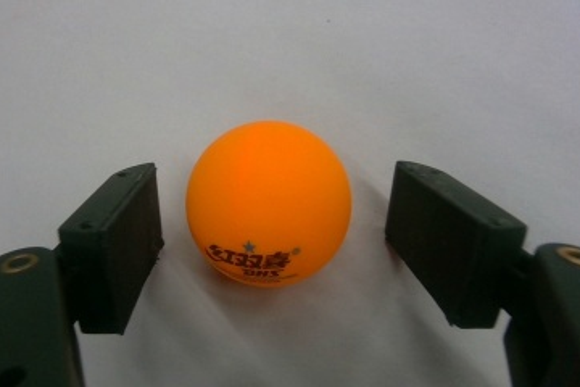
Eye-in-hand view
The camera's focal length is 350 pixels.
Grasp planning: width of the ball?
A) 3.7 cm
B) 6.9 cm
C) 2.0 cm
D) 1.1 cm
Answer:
A
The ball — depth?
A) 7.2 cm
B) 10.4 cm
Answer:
A
